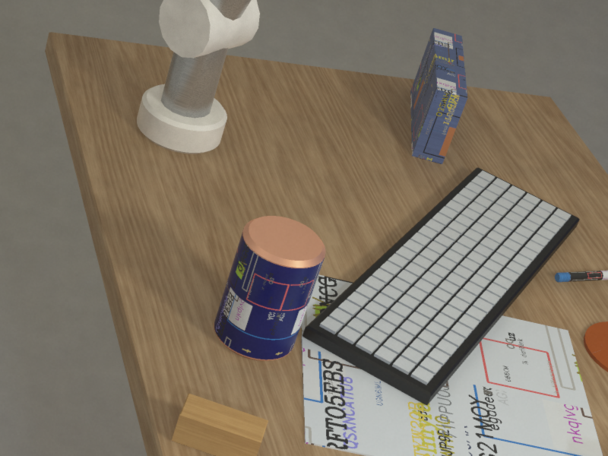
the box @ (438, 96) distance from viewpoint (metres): 1.71
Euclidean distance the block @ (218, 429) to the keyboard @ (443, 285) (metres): 0.37
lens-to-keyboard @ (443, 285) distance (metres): 1.51
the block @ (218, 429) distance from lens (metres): 1.22
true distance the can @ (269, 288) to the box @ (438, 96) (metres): 0.48
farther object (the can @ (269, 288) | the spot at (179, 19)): spot at (179, 19)
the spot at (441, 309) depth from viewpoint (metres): 1.48
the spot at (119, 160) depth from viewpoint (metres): 1.57
